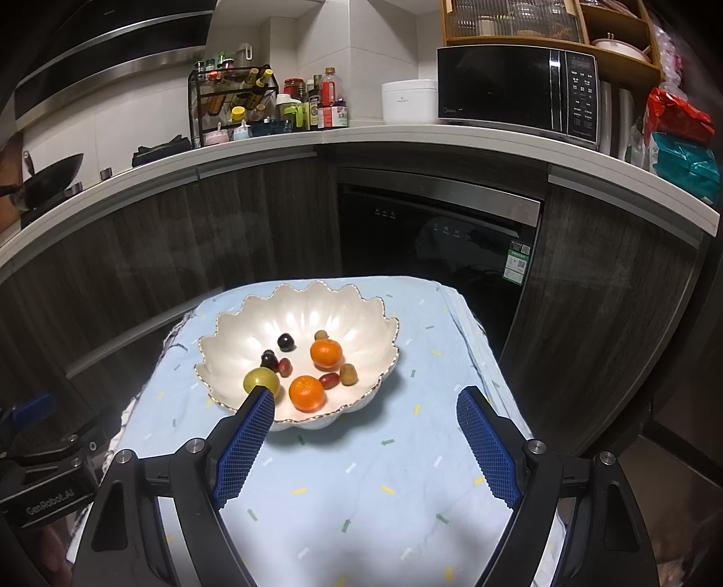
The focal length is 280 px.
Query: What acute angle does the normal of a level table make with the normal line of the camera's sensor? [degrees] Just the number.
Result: 59
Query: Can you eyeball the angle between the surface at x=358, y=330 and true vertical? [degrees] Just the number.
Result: 45
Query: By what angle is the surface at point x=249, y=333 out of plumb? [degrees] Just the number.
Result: 43
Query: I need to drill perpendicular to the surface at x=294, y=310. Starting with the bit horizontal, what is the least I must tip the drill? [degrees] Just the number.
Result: 45
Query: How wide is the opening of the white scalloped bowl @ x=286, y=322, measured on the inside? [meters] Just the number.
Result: 0.268
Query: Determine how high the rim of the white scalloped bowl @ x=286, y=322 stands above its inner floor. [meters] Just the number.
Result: 0.058
